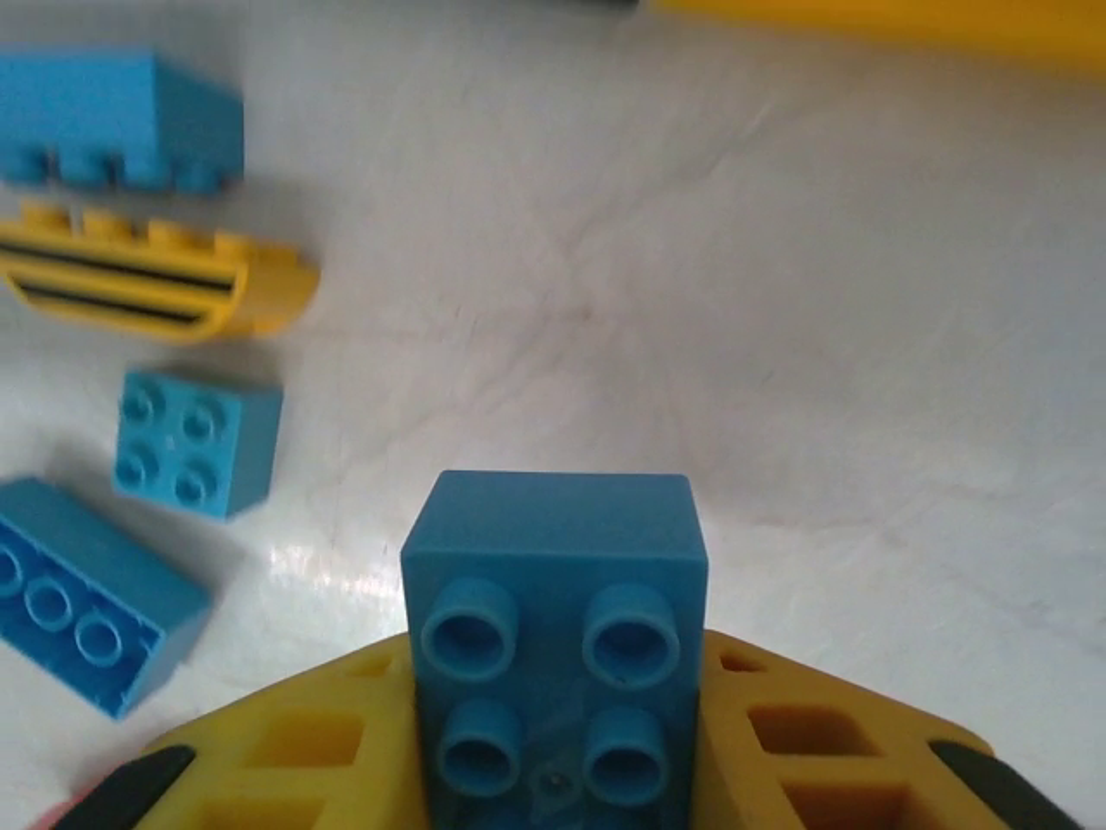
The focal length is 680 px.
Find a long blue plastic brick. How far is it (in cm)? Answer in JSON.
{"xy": [94, 116], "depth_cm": 14.0}
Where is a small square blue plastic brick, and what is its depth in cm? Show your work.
Location: (197, 441)
Edges: (186, 509), (203, 383)
Size in pixels = sqrt((203 - 186)^2 + (509 - 383)^2) = 127 px
Real size: about 3.0 cm
Depth = focal length * real size / size in pixels = 680 * 3.0 / 127 = 16.1 cm
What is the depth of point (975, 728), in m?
0.163
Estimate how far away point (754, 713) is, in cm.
7.0
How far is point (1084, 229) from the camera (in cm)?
14.3
